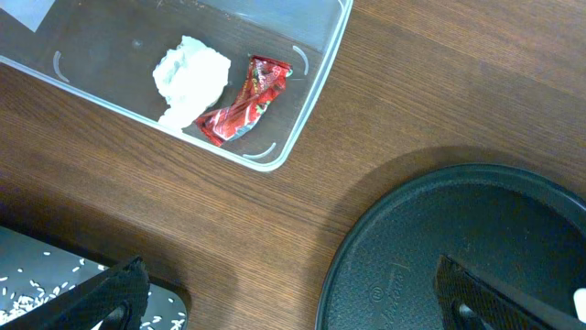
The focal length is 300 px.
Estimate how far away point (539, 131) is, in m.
0.352
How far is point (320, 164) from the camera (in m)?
0.331
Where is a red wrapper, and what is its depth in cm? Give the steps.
Position in the image: (224, 124)
Edges: (209, 140), (280, 61)
Span in pixels = √((280 − 209)² + (140 − 61)²) = 106 px
Physical span ≈ 11.2 cm
Distance from the camera = focal length × physical span ÷ span in pixels = 300 × 11.2 ÷ 106 = 31.7 cm
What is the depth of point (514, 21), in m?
0.376
